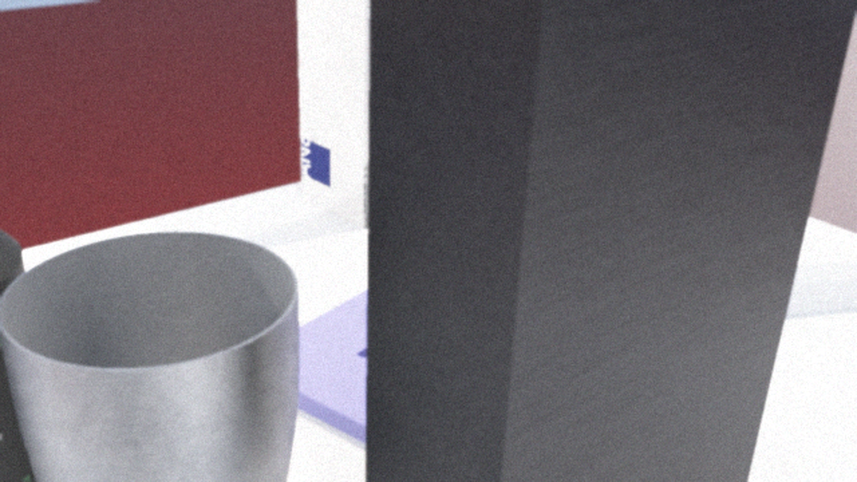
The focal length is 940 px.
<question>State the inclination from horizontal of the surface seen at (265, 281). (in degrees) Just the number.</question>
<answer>90</answer>
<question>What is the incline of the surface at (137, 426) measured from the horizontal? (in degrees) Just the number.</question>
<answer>89</answer>
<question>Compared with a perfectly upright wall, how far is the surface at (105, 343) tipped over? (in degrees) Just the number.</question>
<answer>4</answer>
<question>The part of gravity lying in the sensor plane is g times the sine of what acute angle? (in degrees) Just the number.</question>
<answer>65</answer>
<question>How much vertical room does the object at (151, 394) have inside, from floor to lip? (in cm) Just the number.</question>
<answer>9.8</answer>
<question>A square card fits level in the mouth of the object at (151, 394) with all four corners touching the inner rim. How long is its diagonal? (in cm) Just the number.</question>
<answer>9.2</answer>
